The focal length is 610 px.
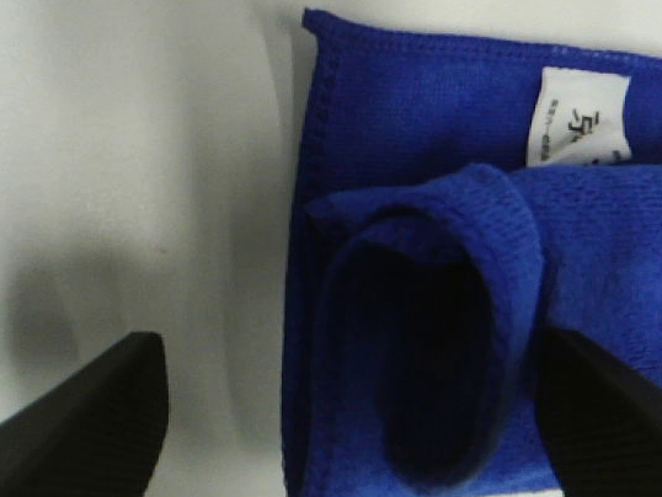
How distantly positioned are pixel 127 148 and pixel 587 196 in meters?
0.096

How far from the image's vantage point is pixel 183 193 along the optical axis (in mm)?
134

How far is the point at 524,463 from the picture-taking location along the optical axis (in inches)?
4.69

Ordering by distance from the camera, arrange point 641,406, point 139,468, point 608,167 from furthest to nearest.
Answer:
point 608,167, point 139,468, point 641,406

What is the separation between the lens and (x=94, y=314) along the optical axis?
13.5 centimetres

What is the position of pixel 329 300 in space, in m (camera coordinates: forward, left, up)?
(0.113, 0.000, -0.010)

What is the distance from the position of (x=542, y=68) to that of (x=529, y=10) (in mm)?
14

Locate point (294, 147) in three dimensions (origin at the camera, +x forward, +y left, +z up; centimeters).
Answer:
(13.7, 0.8, 2.3)

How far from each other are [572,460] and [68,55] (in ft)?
0.405

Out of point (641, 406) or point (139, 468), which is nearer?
point (641, 406)

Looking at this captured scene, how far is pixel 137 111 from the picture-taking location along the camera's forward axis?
0.129 m

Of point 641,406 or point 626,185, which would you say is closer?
point 641,406

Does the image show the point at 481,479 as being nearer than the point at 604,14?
Yes

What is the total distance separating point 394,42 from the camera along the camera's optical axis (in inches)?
5.24

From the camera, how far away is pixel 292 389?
0.126 meters

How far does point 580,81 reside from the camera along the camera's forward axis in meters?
0.145

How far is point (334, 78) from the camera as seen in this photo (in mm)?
132

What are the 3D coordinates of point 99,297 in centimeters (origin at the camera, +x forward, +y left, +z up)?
(13.4, 5.0, -1.0)

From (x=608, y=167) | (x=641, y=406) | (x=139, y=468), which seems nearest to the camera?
(x=641, y=406)

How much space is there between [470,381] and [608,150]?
0.073 meters

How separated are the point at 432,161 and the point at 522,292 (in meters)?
0.048

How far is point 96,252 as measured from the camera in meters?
0.133

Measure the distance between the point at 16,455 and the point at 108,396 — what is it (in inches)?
0.74
